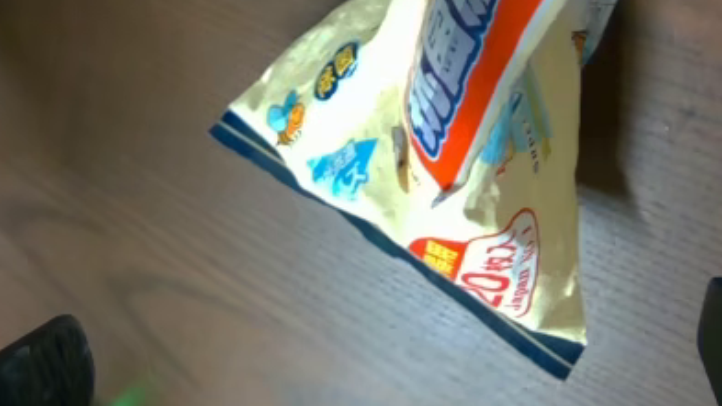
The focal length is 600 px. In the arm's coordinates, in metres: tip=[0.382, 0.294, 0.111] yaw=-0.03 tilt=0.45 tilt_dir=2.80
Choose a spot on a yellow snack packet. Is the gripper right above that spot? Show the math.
Yellow snack packet: at (406, 118)
Spot straight below the gripper: (453, 240)
Gap right in the picture: about -0.016 m
Gap up in the picture: about 0.023 m
Picture right, in the arm's axes = (cos(yaw), sin(yaw)) = (cos(-0.03), sin(-0.03)) = (1.000, -0.030)
Picture up, in the arm's axes = (-sin(yaw), cos(yaw)) = (0.030, 1.000)
Move = gap right * picture right + gap up * picture up = -0.016 * (1.000, -0.030) + 0.023 * (0.030, 1.000) = (-0.015, 0.023) m
Goal = tip + move = (0.382, 0.294) + (-0.015, 0.023) = (0.367, 0.317) m
Distance to move = sqrt((-0.015)^2 + 0.023^2) = 0.027 m
Lined up (within 0.02 m)? 0.027 >= 0.02, so no
